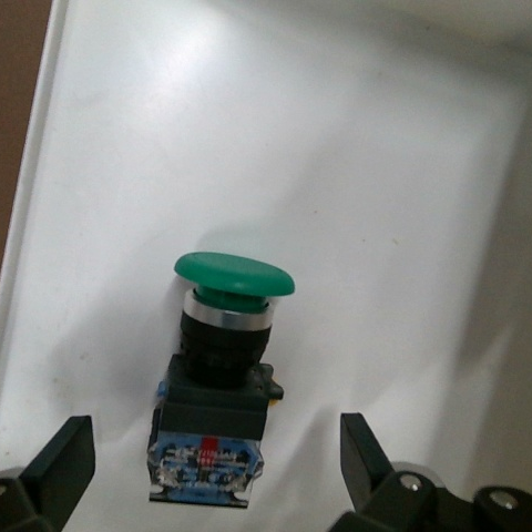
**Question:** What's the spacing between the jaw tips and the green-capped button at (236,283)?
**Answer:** 6.7 cm

